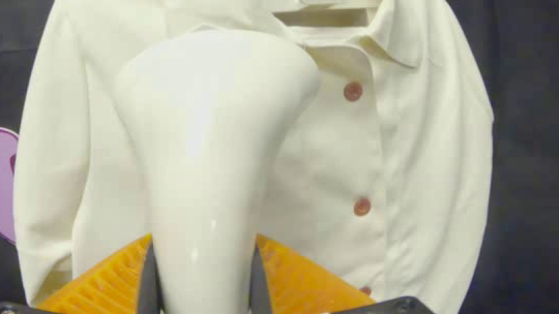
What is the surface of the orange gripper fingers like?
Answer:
They have fine ridges or lines running across them.
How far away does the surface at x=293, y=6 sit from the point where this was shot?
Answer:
0.203 meters
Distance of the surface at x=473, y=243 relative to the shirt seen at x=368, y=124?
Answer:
0.215 meters
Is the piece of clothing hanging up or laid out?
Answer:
It is laid out on a dark surface.
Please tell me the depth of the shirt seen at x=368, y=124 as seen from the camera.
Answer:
0.219 meters
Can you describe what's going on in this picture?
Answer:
A cream-coloured, long-sleeved garment with a collar and reddish-brown buttons lies on a dark surface. A smooth, glossy white object that widens toward the top covers part of it, and orange gripper fingers show at the bottom. Part of something purple peeks in at the left edge.
